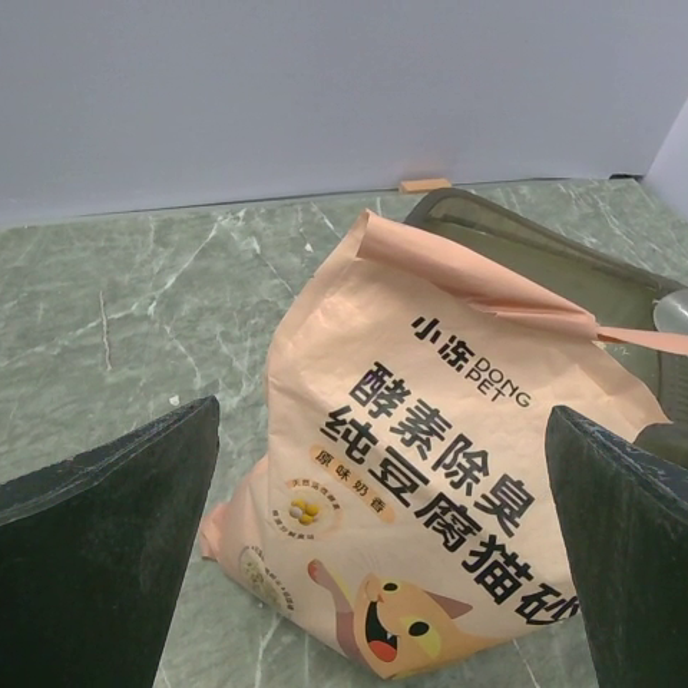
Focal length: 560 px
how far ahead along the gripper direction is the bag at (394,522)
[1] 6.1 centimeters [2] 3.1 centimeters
[2] 3.1 centimeters
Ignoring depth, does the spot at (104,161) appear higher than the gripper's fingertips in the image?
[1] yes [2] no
[1] yes
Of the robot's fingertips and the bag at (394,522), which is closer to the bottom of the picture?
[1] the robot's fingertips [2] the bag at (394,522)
[2] the bag at (394,522)
